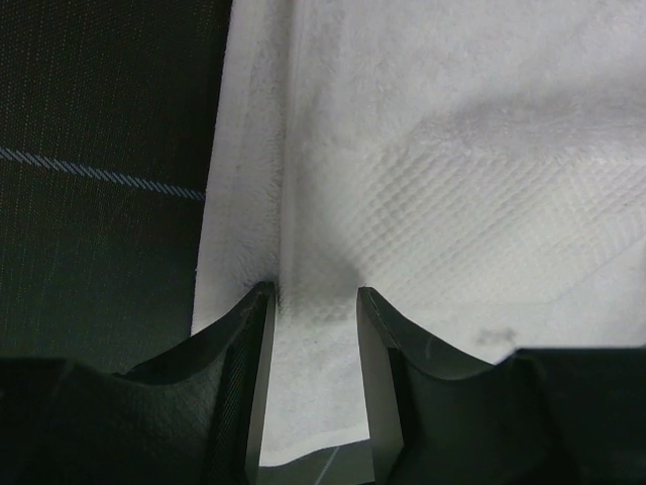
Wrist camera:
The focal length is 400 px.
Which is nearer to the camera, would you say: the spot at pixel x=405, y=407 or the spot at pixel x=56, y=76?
The spot at pixel x=405, y=407.
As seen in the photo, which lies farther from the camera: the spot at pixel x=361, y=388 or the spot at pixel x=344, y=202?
The spot at pixel x=361, y=388.
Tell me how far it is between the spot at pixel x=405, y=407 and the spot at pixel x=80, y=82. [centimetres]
About 10.7 cm.
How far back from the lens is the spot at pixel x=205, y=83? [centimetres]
About 11.0 cm.
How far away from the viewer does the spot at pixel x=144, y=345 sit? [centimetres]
About 14.5 cm.
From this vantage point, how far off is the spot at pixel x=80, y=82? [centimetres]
About 9.9 cm.
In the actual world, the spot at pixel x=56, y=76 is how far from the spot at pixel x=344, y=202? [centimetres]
About 8.9 cm.
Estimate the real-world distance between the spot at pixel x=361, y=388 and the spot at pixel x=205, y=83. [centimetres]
About 15.3 cm.
